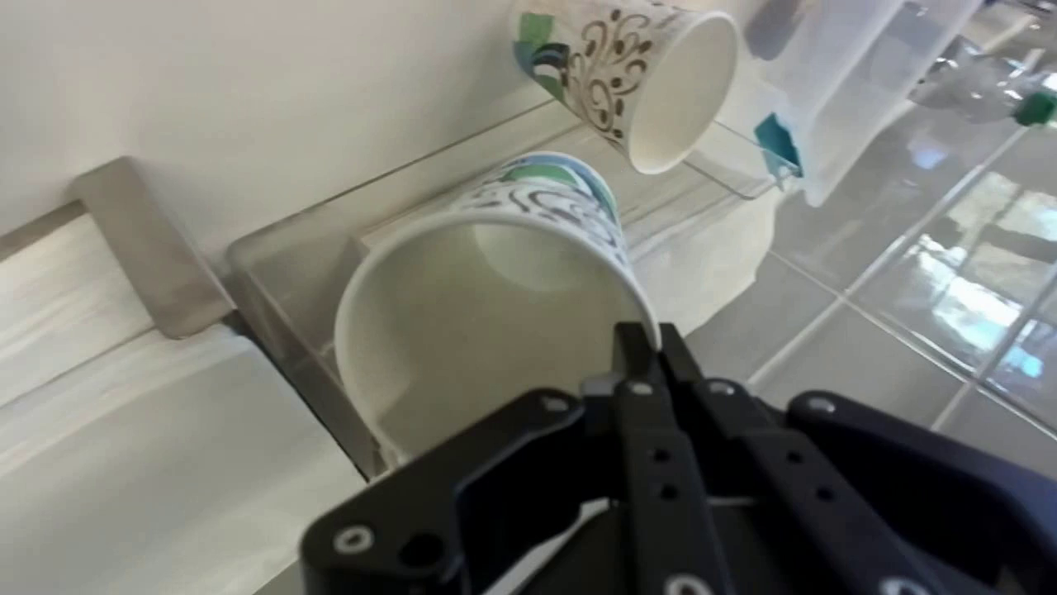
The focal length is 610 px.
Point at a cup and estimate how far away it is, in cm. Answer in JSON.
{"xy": [632, 59], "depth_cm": 29.2}
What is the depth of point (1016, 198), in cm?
58.6
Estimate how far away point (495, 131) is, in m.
0.414
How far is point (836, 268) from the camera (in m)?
0.515
